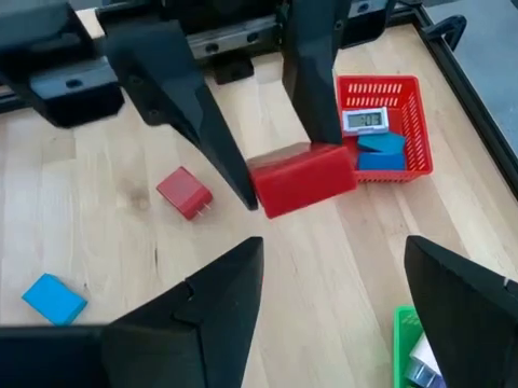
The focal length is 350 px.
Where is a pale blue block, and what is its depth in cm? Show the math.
Location: (50, 296)
Opposite edges: (34, 284), (76, 317)
Size in the image = √((76 − 34)² + (317 − 284)²) = 53 px
True size ≈ 6.4 cm
Depth = focal length × true size / size in the image = 350 × 6.4 / 53 = 42.3 cm
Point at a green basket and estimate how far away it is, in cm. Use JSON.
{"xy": [407, 322], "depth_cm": 38.3}
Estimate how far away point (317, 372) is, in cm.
39.2
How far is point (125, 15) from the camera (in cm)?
14.0
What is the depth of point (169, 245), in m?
0.448
